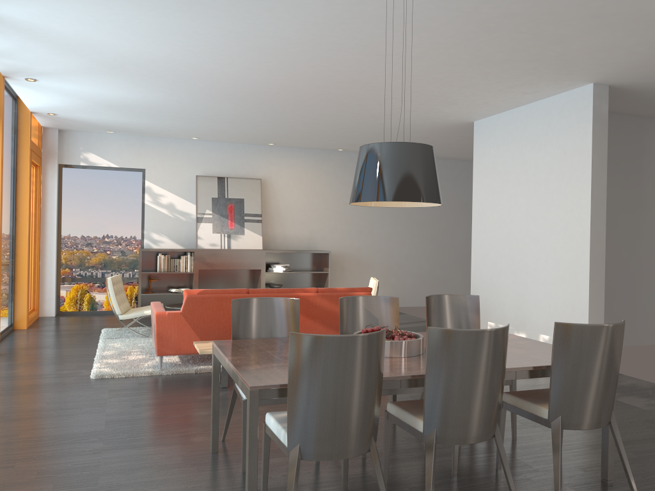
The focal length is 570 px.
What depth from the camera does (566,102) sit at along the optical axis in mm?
6569

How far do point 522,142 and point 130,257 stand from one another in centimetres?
681

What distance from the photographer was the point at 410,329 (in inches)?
348

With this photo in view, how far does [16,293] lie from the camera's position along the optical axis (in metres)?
8.15

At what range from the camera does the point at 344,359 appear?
8.16 ft

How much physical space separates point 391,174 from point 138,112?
19.5 feet

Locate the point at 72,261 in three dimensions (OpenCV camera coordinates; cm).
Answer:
(-439, 37, 978)

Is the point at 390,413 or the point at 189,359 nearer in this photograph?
the point at 390,413

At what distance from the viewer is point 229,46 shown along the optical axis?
5.23 m

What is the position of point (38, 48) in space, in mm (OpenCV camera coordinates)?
(-2761, -1829, 5411)

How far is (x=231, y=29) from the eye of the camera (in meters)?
4.80

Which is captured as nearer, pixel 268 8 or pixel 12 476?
pixel 12 476

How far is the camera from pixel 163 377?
5.55 metres

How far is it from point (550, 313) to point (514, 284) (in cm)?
73

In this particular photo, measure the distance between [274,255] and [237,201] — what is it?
1.23 m

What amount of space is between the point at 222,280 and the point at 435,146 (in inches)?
181

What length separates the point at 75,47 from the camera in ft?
17.6

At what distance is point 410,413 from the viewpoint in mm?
2963

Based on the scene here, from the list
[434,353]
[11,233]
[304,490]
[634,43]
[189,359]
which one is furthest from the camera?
[11,233]

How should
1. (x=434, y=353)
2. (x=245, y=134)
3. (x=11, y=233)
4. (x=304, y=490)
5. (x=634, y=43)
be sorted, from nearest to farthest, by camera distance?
(x=434, y=353)
(x=304, y=490)
(x=634, y=43)
(x=11, y=233)
(x=245, y=134)

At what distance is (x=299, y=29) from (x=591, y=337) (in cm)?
333

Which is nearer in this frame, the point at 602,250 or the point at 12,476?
the point at 12,476

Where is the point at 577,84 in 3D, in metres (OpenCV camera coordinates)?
(2.76, -1.73, 6.25)
